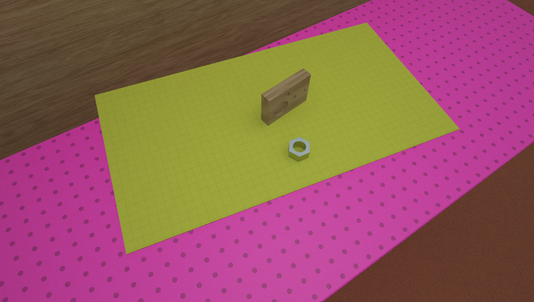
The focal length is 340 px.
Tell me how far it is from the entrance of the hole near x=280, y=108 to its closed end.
0.6 cm

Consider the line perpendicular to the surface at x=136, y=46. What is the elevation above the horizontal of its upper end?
0 deg

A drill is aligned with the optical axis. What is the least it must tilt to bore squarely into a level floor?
32 deg

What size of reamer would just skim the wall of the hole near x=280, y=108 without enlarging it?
3.8 cm

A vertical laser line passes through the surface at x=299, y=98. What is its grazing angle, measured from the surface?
0 deg

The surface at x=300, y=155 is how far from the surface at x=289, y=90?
12.7 cm

